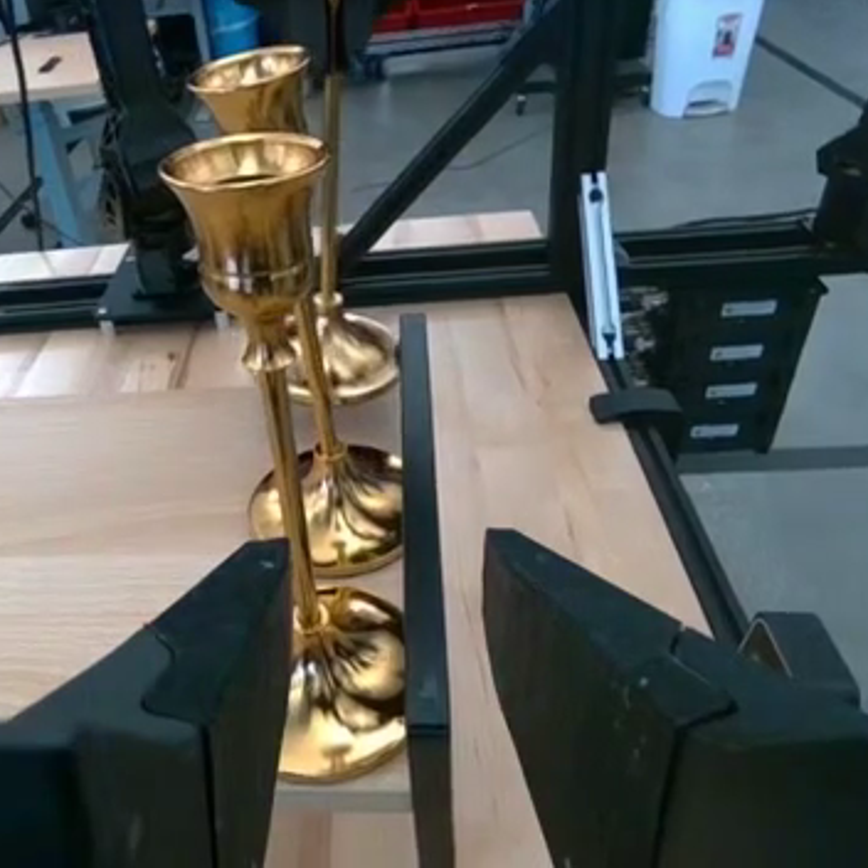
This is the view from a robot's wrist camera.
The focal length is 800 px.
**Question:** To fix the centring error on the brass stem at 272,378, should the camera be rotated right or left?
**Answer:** left

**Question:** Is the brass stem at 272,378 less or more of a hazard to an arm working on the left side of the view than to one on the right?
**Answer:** more

